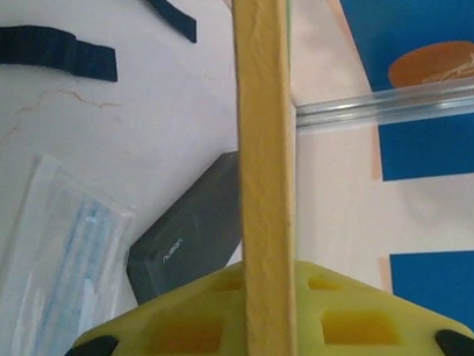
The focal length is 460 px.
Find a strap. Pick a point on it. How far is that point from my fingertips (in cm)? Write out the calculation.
Where the fingertips would meet: at (276, 284), depth: about 9.4 cm
Strap: at (40, 45), depth: about 26.0 cm
Ahead = object depth - fingertip depth = 26.0 - 9.4 = 16.6 cm
Right of the fingertips: about -13.3 cm
Down from the fingertips: about -7.4 cm
Straight-line distance = sqrt(ahead^2 + right^2 + down^2) = sqrt(16.6^2 + (-13.3)^2 + (-7.4)^2) = 22.5 cm
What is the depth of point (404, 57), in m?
0.66
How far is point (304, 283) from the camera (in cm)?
8.0
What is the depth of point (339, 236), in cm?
70.3
